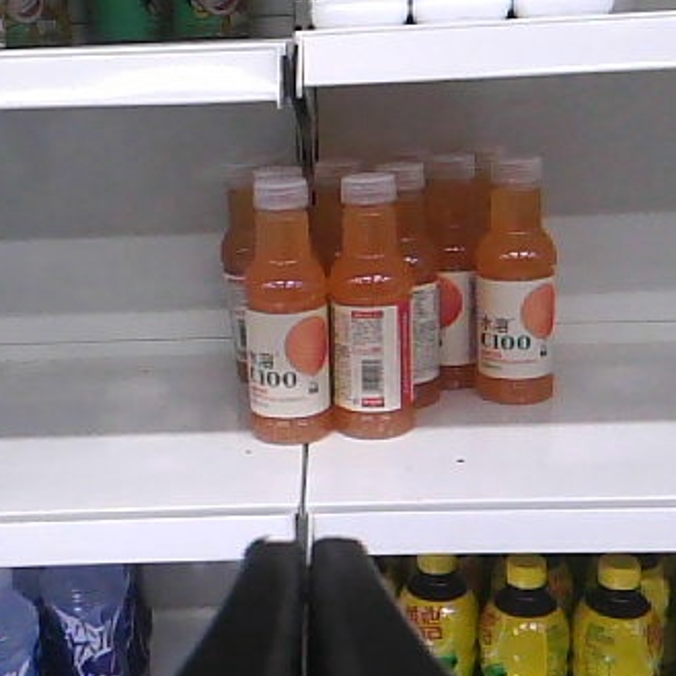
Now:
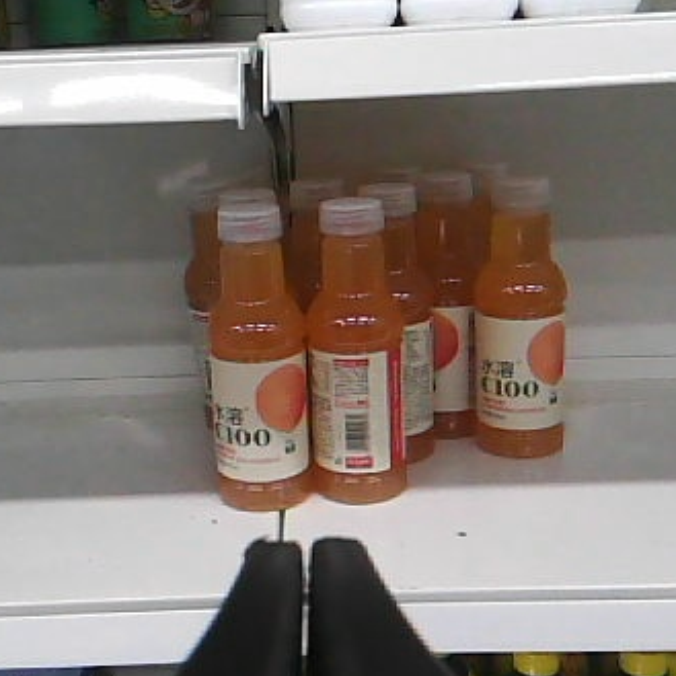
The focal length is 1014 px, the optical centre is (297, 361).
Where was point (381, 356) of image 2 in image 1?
[392, 309]
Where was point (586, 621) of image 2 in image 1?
[564, 527]
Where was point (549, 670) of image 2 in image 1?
[536, 583]
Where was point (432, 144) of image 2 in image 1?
[440, 131]
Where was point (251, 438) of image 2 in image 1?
[280, 380]
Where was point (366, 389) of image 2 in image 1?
[380, 338]
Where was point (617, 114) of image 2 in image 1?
[605, 104]
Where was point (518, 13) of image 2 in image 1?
[511, 14]
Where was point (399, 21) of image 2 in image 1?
[410, 21]
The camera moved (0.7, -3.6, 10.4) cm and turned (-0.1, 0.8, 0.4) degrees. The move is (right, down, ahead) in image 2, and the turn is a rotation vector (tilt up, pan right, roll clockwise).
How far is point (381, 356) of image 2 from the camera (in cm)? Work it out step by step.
Same point in image 1: (392, 309)
Lens distortion: small
Without the rotation = (392, 309) rotated by (0.1, -0.8, -0.4) degrees = (377, 307)
Parallax in y = 307 - 356 = -49 px
Pixels from centre = 307 - 361 = -54 px
Depth = (focal length * move down - pixels from centre * move ahead) / parallax = (1014 * (-3.6) - (-54) * 10.4) / (-49) = (-3650.4 - (-561.6)) / (-49) = -3088.8 / (-49) = 63.0 cm
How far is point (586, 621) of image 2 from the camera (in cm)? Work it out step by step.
Same point in image 1: (564, 527)
Lens distortion: small
Without the rotation = (564, 527) rotated by (0.1, -0.8, -0.4) degrees = (550, 523)
Parallax in y = 523 - 621 = -98 px
Pixels from centre = 523 - 361 = 162 px
Depth = (focal length * move down - pixels from centre * move ahead) / parallax = (1014 * (-3.6) - 162 * 10.4) / (-98) = (-3650.4 - 1684.8) / (-98) = -5335.2 / (-98) = 54.4 cm
